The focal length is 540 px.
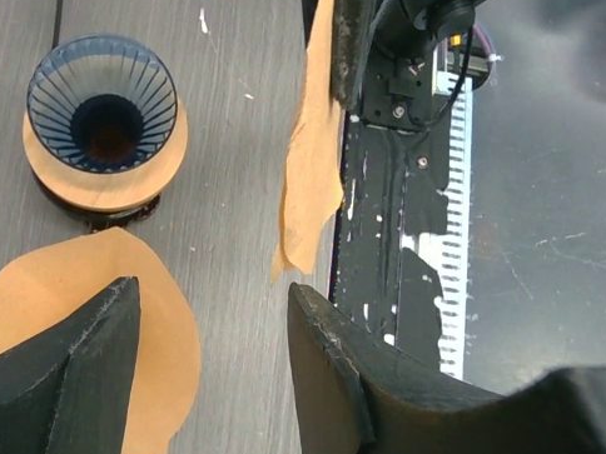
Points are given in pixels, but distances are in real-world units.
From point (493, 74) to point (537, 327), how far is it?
0.261 m

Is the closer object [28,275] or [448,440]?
[448,440]

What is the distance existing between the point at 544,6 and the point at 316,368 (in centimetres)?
65.0

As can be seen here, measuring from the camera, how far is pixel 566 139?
23.89 inches

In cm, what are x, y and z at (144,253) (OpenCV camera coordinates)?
(-7.8, 1.3, 25.8)

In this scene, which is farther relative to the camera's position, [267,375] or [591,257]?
[591,257]

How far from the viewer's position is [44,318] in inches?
10.50

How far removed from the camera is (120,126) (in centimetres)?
39.8

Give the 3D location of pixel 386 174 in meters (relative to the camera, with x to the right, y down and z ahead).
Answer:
(0.078, -0.051, 0.542)

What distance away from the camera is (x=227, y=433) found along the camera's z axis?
1.490 ft

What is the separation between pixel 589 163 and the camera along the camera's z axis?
1.995 ft

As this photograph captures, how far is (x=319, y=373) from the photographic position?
99 mm

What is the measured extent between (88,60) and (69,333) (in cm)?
30.7

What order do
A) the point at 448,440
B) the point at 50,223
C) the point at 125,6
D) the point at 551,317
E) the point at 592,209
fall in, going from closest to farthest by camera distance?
the point at 448,440 → the point at 50,223 → the point at 125,6 → the point at 551,317 → the point at 592,209

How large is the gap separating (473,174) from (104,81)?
370 millimetres

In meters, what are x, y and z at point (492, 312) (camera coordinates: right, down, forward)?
(0.176, 0.080, 0.543)

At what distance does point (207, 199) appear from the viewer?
0.490 m

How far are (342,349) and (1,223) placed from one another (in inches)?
17.01

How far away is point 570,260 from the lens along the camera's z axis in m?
0.577

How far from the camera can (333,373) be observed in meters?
0.088

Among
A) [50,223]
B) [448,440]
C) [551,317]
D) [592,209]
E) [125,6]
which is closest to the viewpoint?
[448,440]

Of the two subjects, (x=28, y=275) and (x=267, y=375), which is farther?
(x=267, y=375)

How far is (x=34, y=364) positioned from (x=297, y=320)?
0.201 ft
